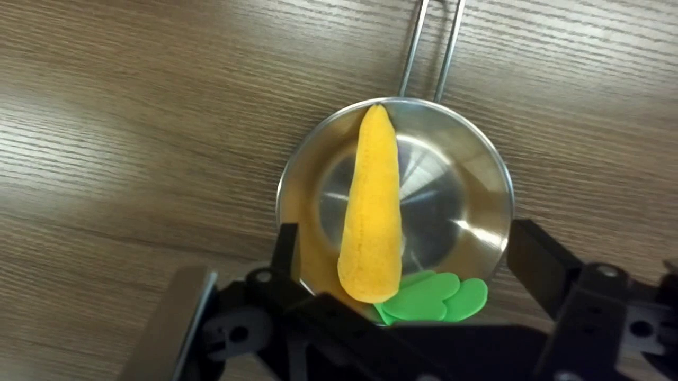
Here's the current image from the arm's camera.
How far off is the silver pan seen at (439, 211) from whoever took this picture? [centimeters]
24.8 cm
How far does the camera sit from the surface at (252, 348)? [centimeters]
11.4 cm
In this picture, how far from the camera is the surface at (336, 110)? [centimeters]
24.5 cm
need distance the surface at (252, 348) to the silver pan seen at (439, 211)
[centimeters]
16.4 cm
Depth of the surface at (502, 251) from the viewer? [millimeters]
235 mm
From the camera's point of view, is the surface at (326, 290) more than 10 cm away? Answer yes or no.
yes
